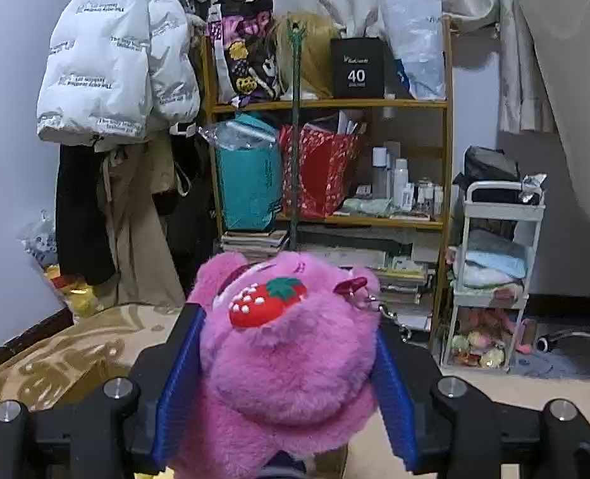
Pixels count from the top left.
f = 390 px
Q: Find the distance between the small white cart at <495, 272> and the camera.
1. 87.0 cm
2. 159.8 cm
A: 1.
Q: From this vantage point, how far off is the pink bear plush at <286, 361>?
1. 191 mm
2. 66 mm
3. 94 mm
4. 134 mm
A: 3.
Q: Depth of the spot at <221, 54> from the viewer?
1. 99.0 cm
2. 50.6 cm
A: 1.
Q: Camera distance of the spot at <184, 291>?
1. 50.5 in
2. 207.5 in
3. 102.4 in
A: 1.
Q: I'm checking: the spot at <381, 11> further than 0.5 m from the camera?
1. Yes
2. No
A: 1.
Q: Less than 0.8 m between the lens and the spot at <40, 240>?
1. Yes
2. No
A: 2.
